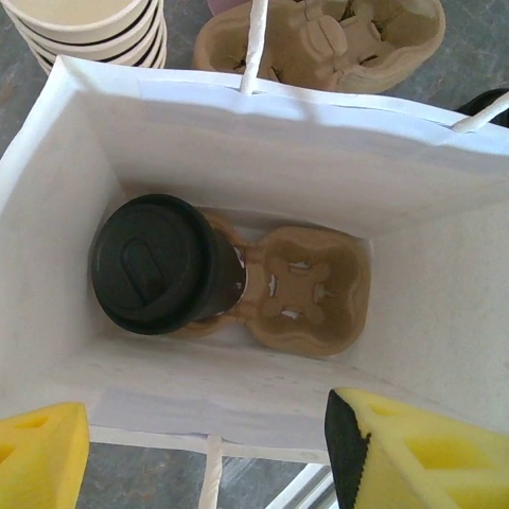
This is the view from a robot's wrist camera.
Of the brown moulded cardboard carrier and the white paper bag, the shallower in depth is the white paper bag.
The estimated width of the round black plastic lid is 7.8 cm.
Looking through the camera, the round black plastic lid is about 25.0 cm away.
